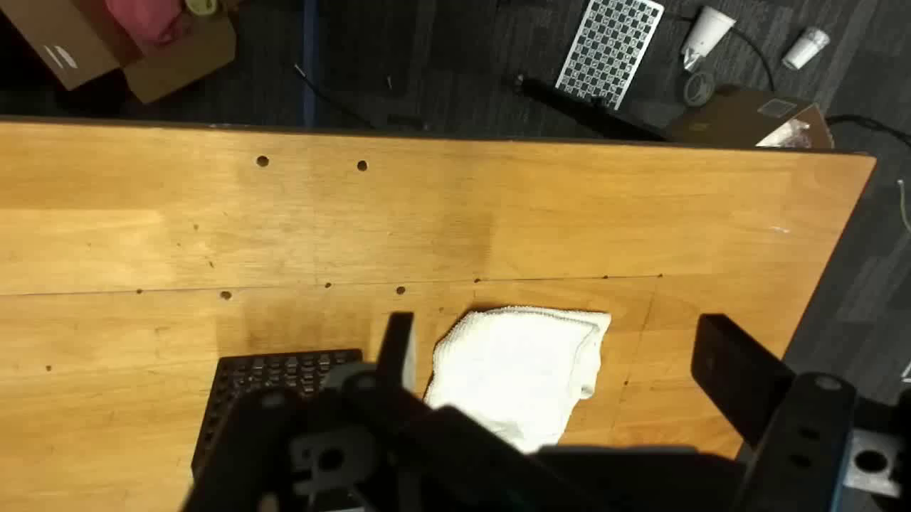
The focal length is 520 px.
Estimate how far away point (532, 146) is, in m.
0.474
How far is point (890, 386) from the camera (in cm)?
218.9
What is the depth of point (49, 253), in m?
0.425
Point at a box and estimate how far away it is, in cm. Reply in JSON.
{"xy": [744, 116], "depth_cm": 129.8}
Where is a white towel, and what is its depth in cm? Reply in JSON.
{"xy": [517, 356], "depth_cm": 57.7}
